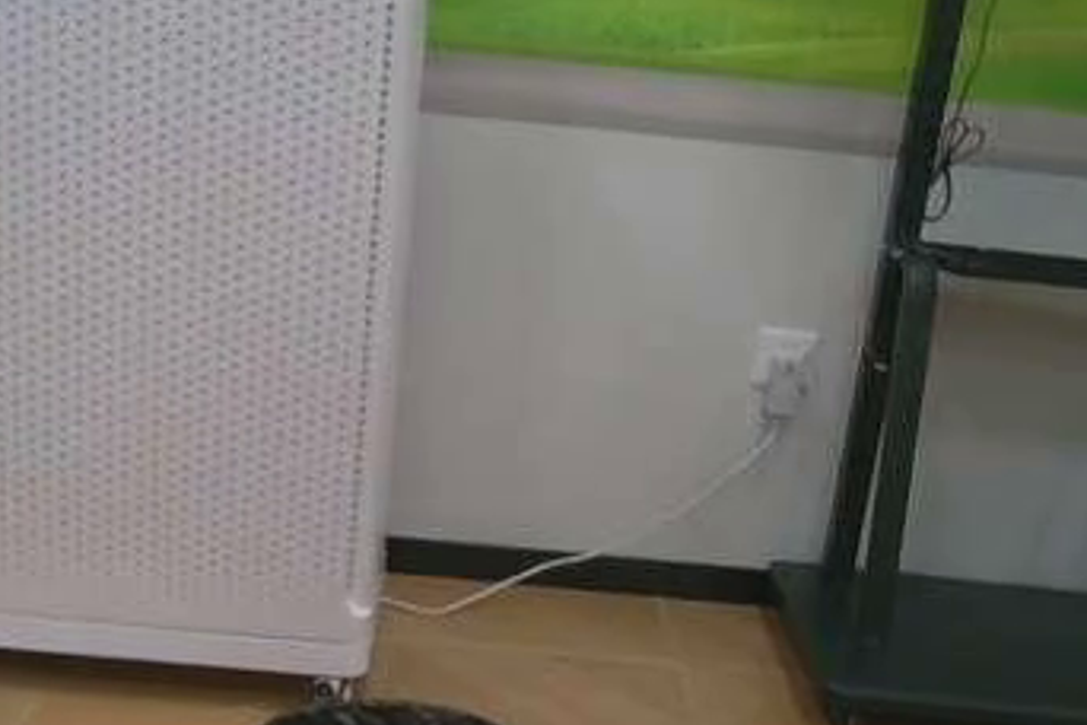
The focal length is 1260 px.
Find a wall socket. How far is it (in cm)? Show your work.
Pixel: (780, 379)
Opposite edges: (774, 416), (789, 329)
Span in pixels = sqrt((789 - 774)^2 + (416 - 329)^2) = 88 px
Physical span: about 13.1 cm
Depth = focal length * physical span / span in pixels = 1260 * 13.1 / 88 = 187.6 cm
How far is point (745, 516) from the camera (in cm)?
194.7
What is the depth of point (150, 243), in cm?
132.5
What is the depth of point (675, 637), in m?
1.844
